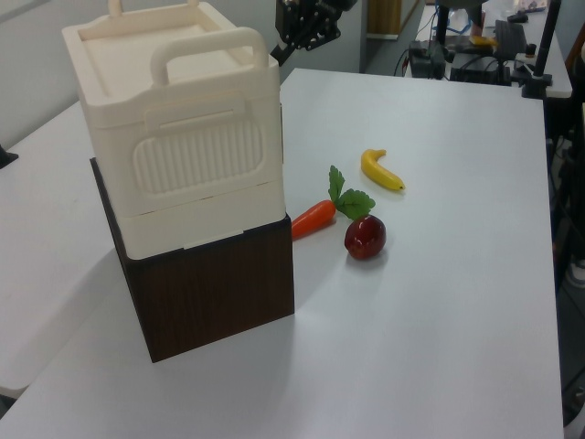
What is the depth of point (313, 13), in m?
0.79
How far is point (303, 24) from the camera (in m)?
0.81
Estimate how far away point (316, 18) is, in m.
0.80
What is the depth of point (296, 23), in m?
0.83
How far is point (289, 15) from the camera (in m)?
0.79
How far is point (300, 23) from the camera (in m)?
0.81
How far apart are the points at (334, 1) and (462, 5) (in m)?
0.17
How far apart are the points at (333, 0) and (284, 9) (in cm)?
6.8
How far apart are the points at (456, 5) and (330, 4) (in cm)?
17.4
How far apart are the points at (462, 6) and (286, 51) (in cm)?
26.8
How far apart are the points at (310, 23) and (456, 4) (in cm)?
21.4
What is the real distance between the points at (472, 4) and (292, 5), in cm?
24.4
